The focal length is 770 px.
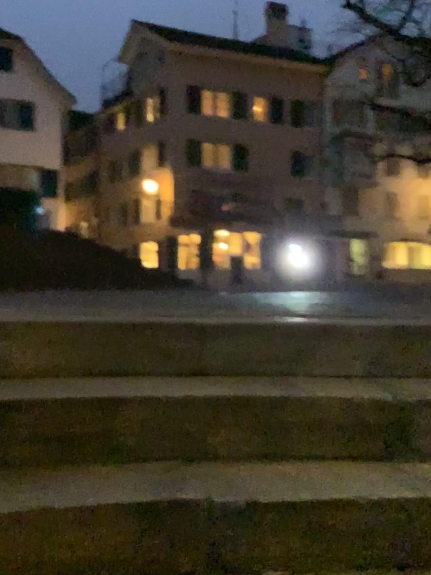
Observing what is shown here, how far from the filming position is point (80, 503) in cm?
151

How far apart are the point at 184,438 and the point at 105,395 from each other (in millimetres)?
222

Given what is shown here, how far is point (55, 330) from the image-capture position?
214cm

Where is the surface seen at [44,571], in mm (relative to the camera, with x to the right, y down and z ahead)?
(-322, 532, 1472)

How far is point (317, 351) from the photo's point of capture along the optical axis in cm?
234

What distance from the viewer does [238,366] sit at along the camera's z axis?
2261mm

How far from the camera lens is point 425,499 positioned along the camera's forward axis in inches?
67.8

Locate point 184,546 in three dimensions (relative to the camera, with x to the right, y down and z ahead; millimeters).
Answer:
(-63, 513, 1572)

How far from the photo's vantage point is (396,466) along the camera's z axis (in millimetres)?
1877

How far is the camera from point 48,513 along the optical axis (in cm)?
149

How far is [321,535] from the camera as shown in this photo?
1.65m

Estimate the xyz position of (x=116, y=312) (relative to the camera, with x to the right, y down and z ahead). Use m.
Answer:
(-0.29, 0.07, 2.23)

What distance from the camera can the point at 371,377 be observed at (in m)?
2.28
